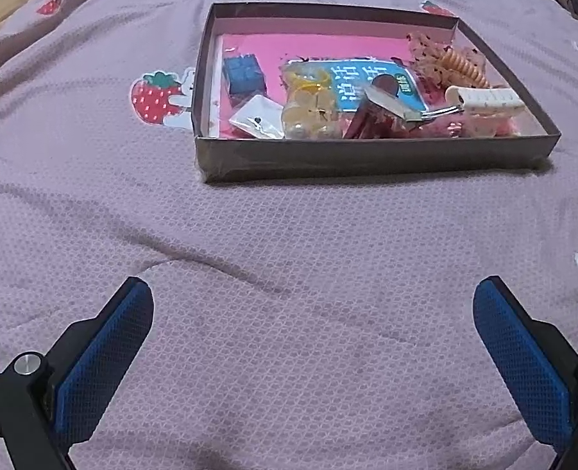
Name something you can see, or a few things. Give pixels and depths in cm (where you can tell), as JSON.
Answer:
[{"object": "small blue cube", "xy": [242, 72], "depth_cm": 30.4}, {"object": "pink floor", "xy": [375, 225], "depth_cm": 25.4}, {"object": "white comb clip", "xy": [488, 99], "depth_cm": 29.3}, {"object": "blue card", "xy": [366, 80]}, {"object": "lilac bedspread", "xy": [247, 253], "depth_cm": 23.6}]

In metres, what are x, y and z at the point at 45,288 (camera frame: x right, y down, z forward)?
(-0.146, 0.037, 0.206)

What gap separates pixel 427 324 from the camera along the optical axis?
8.51 inches

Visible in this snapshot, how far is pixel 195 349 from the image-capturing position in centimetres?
19.9

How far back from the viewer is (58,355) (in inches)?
2.93

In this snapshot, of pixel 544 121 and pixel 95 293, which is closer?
pixel 95 293

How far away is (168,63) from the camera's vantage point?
0.344 metres

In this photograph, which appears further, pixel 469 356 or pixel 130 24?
pixel 130 24

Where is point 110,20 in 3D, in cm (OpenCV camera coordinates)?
(-20.7, -23.2, 36.6)

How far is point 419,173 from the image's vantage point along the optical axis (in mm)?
284

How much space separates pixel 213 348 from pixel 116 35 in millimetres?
347

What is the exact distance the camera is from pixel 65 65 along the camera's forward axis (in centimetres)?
32.6

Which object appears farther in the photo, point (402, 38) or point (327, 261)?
point (402, 38)

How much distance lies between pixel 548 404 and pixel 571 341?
0.202 meters

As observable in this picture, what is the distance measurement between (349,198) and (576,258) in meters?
0.187

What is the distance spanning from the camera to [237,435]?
0.176 meters

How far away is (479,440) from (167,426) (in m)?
0.163

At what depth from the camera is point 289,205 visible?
0.259 metres
